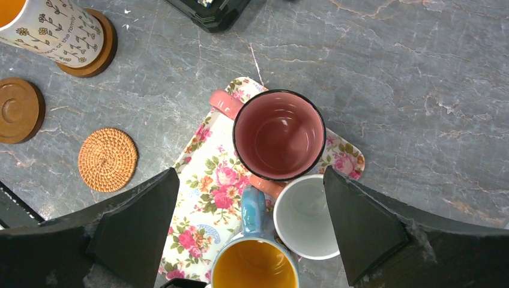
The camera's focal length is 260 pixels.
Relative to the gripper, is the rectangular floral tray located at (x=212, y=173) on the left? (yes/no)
yes
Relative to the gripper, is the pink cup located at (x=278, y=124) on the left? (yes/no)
no
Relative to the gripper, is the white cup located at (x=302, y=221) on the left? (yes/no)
no
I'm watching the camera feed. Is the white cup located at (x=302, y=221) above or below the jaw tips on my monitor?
below
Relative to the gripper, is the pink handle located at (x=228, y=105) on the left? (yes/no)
yes
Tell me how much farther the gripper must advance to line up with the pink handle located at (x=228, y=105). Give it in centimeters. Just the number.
11.2
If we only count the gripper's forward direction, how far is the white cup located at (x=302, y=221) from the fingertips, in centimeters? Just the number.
4.8
